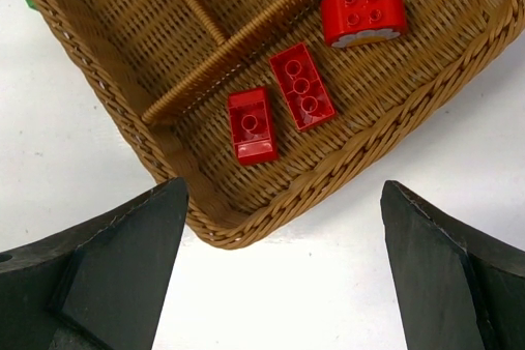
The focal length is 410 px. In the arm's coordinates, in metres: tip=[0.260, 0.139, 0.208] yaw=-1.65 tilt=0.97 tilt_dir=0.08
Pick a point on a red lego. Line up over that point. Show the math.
Red lego: pixel (368, 15)
Spot straight below the gripper: (337, 180)
Gap right in the picture ≈ 0.023 m
Gap up in the picture ≈ 0.119 m
Picture right, in the arm's axes = (cos(yaw), sin(yaw)) = (cos(-1.65), sin(-1.65)) = (-0.079, -0.997)
Picture up, in the arm's axes = (-sin(yaw), cos(yaw)) = (0.997, -0.079)
Move = gap right × picture right + gap up × picture up = 0.023 × (-0.079, -0.997) + 0.119 × (0.997, -0.079) = (0.117, -0.032) m
Goal = tip + move = (0.260, 0.139) + (0.117, -0.032) = (0.377, 0.107) m
Distance to move = √(0.117² + (-0.032)²) = 0.121 m
Lined up before moving (within 0.02 m)? 0.121 ≥ 0.02, so no
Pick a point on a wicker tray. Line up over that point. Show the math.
Wicker tray: pixel (175, 40)
Spot straight below the gripper: (337, 180)
Gap right in the picture ≈ -0.150 m
Gap up in the picture ≈ 0.123 m
Picture right, in the arm's axes = (cos(yaw), sin(yaw)) = (cos(-1.65), sin(-1.65)) = (-0.079, -0.997)
Picture up, in the arm's axes = (-sin(yaw), cos(yaw)) = (0.997, -0.079)
Move = gap right × picture right + gap up × picture up = -0.150 × (-0.079, -0.997) + 0.123 × (0.997, -0.079) = (0.134, 0.140) m
Goal = tip + move = (0.260, 0.139) + (0.134, 0.140) = (0.394, 0.279) m
Distance to move = √(0.134² + 0.140²) = 0.194 m
Lined up before moving (within 0.02 m)? 0.194 ≥ 0.02, so no
